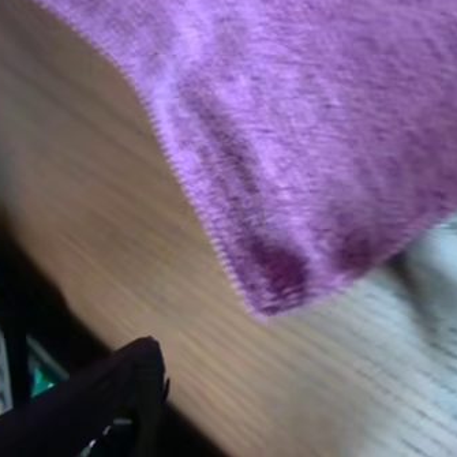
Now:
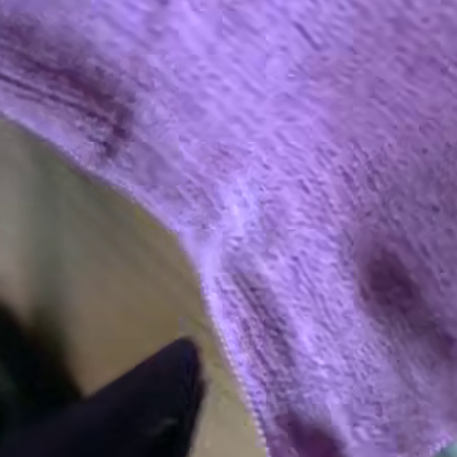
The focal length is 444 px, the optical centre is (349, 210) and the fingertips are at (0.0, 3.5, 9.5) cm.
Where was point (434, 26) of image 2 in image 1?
out of view
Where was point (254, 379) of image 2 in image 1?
[215, 207]
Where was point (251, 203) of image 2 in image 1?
[208, 23]
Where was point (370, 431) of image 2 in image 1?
[332, 241]
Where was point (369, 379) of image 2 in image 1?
[335, 193]
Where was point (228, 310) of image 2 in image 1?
[185, 139]
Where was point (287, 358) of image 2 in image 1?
[248, 184]
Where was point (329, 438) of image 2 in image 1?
[291, 256]
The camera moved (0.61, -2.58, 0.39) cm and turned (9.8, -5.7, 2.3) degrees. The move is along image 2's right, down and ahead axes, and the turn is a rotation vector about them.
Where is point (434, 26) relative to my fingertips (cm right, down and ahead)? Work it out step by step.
In image 1: out of view, so can't triangulate
Depth ≈ 9.5 cm
Right of the camera = (x - centre x) × depth / focal length = (434 - 349) × 9.5 / 444 = 1.8 cm
Down from the camera = (y - centre y) × depth / focal length = (26 - 210) × 9.5 / 444 = -3.9 cm
Offset = (right, down, depth) - fingertips = (1.8, -3.9, 9.5) - (0.0, 3.5, 9.5) = (1.8, -7.4, 0.0) cm
Is that point where the fingertips would close? no
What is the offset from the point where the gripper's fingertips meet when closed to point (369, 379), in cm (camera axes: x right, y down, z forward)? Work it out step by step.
In image 1: (335, 193)
Lens distortion: small
With the camera's turn undone = (335, 193) rotated by (-9.8, 5.7, -2.3) degrees = (380, 269)
Shift in y = 269 - 379 = -110 px
Pixels from centre = 269 - 210 = 59 px
Depth = (focal length × move down - pixels from centre × move ahead) / shift = (444 × (-2.58) - 59 × 0.39) / (-110) = (-1145.52 - 23.01) / (-110) = -1168.53 / (-110) = 10.6 cm
Right of the camera = (x - centre x) × depth / focal length = (369 - 349) × 10.6 / 444 = 0.5 cm
Down from the camera = (y - centre y) × depth / focal length = (379 - 210) × 10.6 / 444 = 4.0 cm
Offset = (right, down, depth) - fingertips = (0.5, 4.0, 10.6) - (0.0, 3.5, 9.5) = (0.5, 0.5, 1.1) cm
Is that point where the fingertips would close? maybe
